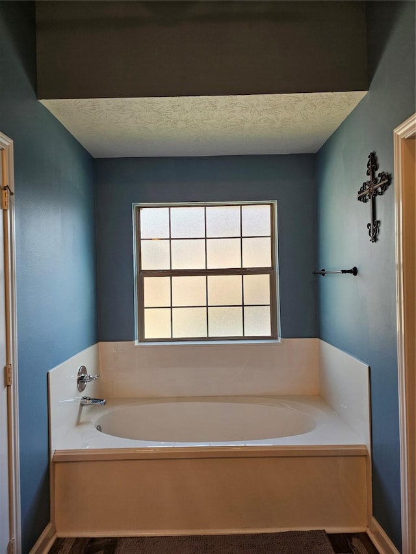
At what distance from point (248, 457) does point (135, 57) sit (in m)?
2.27

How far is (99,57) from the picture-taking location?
7.25ft

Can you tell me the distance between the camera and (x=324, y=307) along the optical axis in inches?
122

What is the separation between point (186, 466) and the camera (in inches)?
90.0

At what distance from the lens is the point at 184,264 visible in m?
3.41

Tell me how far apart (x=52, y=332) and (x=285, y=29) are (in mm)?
2093

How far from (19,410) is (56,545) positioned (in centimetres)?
89

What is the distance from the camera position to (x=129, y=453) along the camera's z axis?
7.50 feet

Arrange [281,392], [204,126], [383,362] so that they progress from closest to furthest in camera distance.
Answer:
[383,362]
[204,126]
[281,392]

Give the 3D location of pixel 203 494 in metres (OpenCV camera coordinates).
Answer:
(-0.03, 1.21, 2.28)

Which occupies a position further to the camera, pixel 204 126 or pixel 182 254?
pixel 182 254

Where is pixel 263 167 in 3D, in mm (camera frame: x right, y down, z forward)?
(445, -880, 3279)

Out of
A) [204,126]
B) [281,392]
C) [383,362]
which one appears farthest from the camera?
[281,392]

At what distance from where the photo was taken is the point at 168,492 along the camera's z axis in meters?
2.28

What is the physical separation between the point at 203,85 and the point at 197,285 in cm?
164

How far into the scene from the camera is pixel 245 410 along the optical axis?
10.1 ft

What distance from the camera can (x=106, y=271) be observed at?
3.30 metres

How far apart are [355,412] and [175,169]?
219 cm

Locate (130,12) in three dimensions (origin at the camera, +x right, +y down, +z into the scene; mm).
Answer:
(-412, -1406, 2172)

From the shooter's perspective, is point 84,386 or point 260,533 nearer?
point 260,533

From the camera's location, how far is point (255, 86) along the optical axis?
2199mm

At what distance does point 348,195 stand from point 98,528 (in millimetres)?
2434
